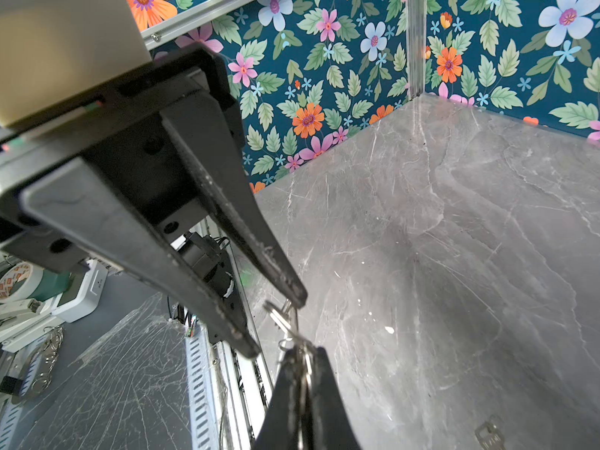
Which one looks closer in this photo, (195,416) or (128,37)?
(128,37)

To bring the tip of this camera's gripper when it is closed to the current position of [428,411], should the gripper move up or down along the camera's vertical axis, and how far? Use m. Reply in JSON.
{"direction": "down", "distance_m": 0.162}

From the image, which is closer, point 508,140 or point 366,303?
point 366,303

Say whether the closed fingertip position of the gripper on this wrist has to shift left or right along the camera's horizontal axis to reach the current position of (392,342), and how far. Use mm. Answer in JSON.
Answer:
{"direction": "right", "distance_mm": 133}

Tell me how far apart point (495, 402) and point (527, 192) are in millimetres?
342

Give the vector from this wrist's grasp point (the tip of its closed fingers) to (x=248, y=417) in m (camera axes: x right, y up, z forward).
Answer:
(-0.074, -0.208, 0.272)

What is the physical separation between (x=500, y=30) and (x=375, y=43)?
29.2 cm

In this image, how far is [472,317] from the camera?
1.154ft

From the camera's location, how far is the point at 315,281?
47.2 cm

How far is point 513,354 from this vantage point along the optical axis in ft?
1.025

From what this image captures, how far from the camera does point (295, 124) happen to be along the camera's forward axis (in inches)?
29.17

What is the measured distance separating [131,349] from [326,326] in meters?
0.388

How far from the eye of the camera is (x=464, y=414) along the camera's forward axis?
0.966 ft

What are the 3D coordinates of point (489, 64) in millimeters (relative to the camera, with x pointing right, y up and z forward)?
(457, 364, 588)

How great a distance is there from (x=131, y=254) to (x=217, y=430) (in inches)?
15.59

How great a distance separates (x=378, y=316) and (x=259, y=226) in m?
0.357

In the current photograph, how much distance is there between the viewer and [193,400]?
1.327 feet

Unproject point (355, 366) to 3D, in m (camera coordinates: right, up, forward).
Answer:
(0.080, -0.187, 0.363)

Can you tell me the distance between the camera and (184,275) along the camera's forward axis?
8.2cm

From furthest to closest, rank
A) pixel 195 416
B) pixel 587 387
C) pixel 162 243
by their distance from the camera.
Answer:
pixel 195 416
pixel 587 387
pixel 162 243

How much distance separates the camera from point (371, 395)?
0.336 m

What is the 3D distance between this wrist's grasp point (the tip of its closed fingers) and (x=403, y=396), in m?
0.304

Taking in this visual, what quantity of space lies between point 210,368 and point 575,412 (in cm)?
46.8

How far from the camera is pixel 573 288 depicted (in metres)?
0.333

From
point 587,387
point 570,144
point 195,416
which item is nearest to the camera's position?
point 587,387

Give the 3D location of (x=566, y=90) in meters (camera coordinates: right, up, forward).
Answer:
(0.533, 0.253, 0.485)

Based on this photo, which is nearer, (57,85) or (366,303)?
(57,85)
